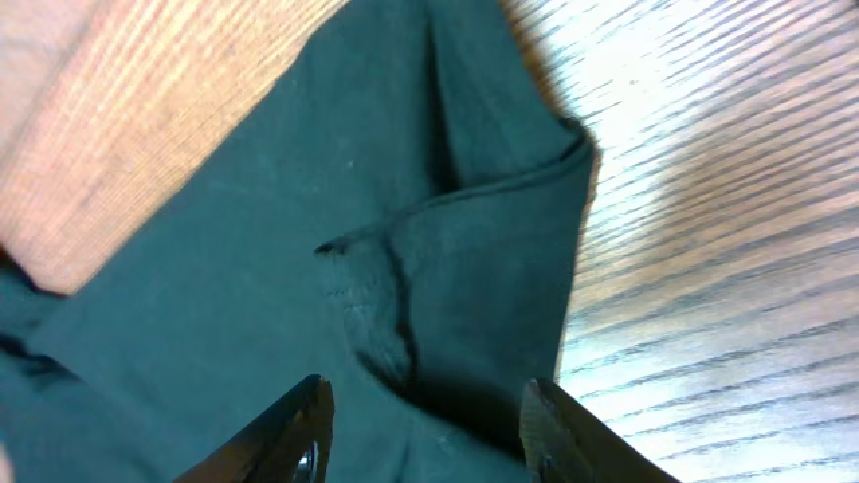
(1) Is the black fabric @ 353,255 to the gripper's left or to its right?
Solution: left
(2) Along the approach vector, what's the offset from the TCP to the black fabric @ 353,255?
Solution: 9.3 cm
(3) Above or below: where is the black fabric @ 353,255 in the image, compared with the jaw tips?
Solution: above
